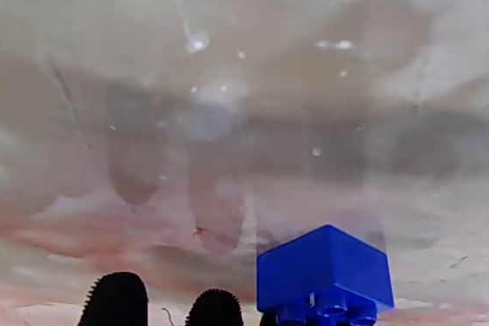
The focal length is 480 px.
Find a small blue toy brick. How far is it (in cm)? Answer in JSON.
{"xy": [322, 274], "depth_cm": 12.7}
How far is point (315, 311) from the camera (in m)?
0.12
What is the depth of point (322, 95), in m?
0.10
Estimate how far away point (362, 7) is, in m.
0.08
